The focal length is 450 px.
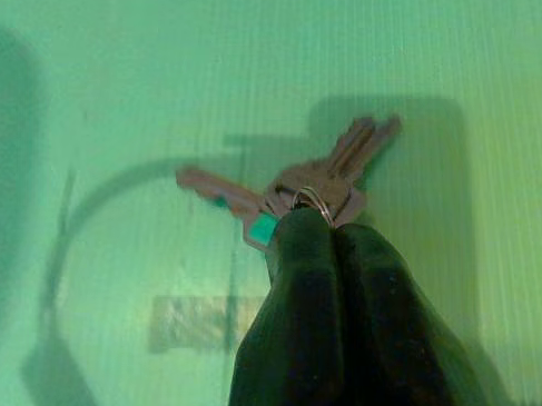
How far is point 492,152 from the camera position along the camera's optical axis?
0.405 feet

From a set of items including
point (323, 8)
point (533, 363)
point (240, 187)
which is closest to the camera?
point (533, 363)

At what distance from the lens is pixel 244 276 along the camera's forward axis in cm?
11.9

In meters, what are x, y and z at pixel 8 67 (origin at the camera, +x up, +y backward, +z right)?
(0.047, -0.163, -0.091)

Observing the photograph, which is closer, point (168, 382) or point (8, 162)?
point (168, 382)

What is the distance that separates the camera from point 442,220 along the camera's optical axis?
0.387 ft

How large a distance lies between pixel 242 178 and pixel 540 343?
8.9 cm

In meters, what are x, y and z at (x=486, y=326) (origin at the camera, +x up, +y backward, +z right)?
(-0.031, -0.108, 0.054)

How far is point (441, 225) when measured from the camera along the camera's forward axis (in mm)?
118

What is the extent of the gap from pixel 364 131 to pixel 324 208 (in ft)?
0.094

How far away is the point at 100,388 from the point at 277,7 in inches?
5.07

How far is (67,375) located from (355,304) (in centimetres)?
8.8

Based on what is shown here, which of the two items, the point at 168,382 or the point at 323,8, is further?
the point at 323,8

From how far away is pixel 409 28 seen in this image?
143 millimetres

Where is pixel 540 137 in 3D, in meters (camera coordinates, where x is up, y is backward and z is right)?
(0.019, -0.123, 0.077)

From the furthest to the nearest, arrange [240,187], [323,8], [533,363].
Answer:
[323,8] → [240,187] → [533,363]

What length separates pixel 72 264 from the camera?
0.427ft

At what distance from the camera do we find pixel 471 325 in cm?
10.9

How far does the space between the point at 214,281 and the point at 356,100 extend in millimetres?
68

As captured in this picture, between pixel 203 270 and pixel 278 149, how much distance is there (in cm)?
4.1

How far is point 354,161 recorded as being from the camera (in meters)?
0.127

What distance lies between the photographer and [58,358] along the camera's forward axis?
0.398ft
